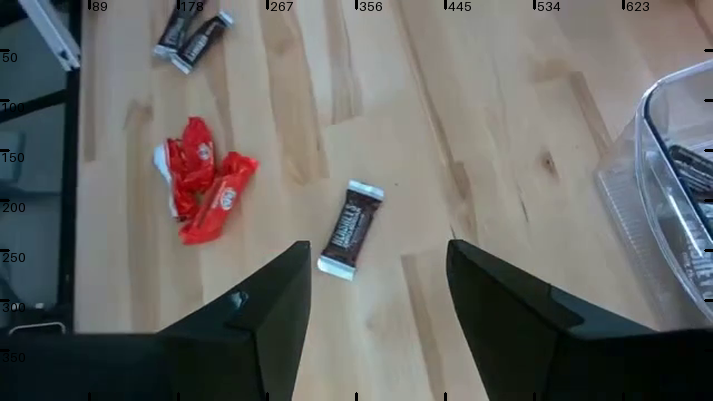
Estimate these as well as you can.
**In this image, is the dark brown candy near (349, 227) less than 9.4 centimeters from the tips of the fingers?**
no

